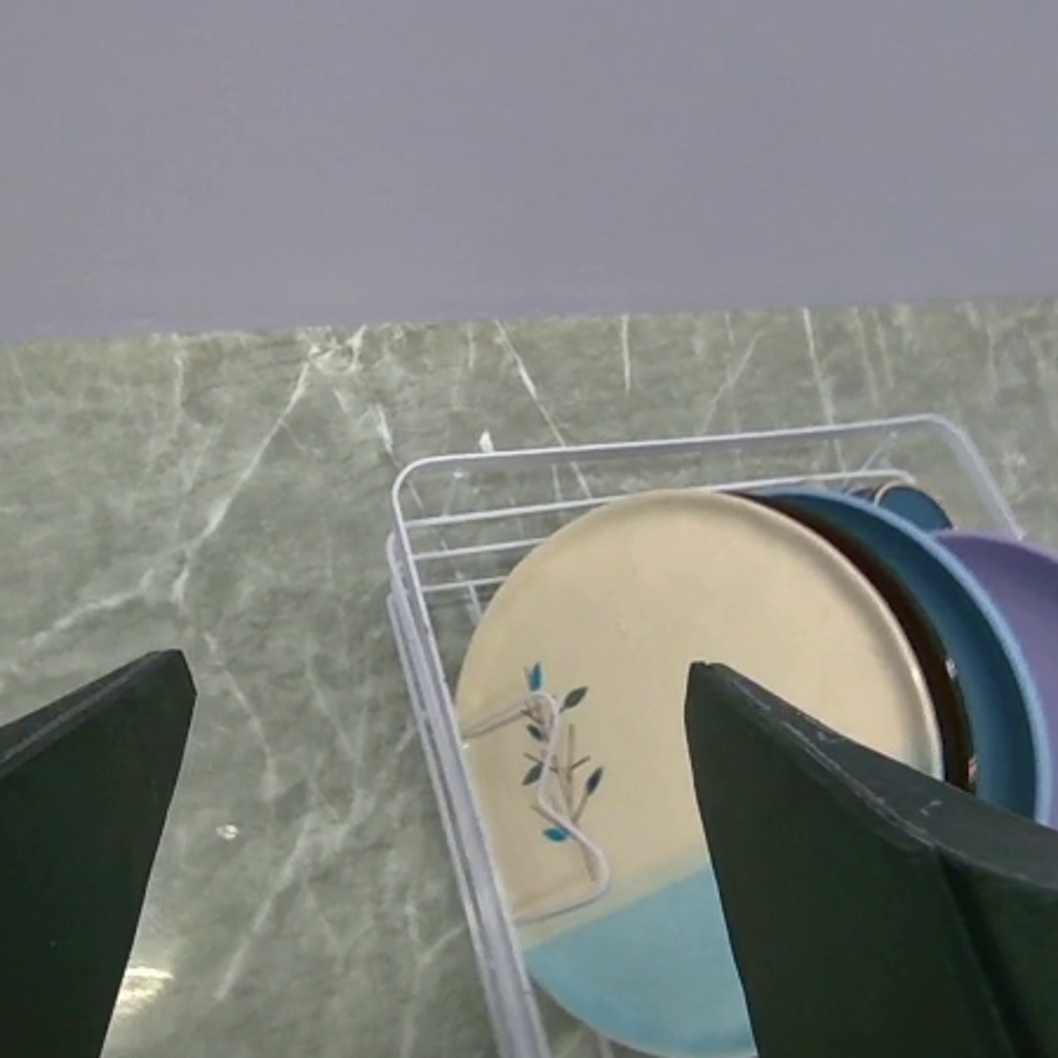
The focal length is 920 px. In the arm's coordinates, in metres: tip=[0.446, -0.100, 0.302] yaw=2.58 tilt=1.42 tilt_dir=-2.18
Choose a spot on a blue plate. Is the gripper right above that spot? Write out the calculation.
Blue plate: pixel (1009, 739)
Where the gripper would land: (290, 942)
Offset right in the image ≈ 0.209 m
Offset up in the image ≈ 0.044 m
Image right, in the arm's axes = (cos(yaw), sin(yaw)) = (cos(2.58), sin(2.58)) = (-0.846, 0.533)
Image up, in the arm's axes = (-sin(yaw), cos(yaw)) = (-0.533, -0.846)
Move = offset right * image right + offset up * image up = 0.209 * (-0.846, 0.533) + 0.044 * (-0.533, -0.846) = (-0.200, 0.074) m
Goal = tip + move = (0.446, -0.100) + (-0.200, 0.074) = (0.246, -0.026) m
Distance to move = sqrt((-0.200)^2 + 0.074^2) = 0.213 m
Lined up (within 0.02 m)? 0.213 >= 0.02, so no
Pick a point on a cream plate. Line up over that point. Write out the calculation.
Cream plate: pixel (666, 581)
Where the gripper would land: (290, 942)
Offset right in the image ≈ 0.120 m
Offset up in the image ≈ 0.118 m
Image right, in the arm's axes = (cos(yaw), sin(yaw)) = (cos(2.58), sin(2.58)) = (-0.846, 0.533)
Image up, in the arm's axes = (-sin(yaw), cos(yaw)) = (-0.533, -0.846)
Move = offset right * image right + offset up * image up = 0.120 * (-0.846, 0.533) + 0.118 * (-0.533, -0.846) = (-0.164, -0.036) m
Goal = tip + move = (0.446, -0.100) + (-0.164, -0.036) = (0.282, -0.136) m
Distance to move = sqrt((-0.164)^2 + (-0.036)^2) = 0.168 m
Lined up to begin with (within 0.02 m)? 0.168 >= 0.02, so no
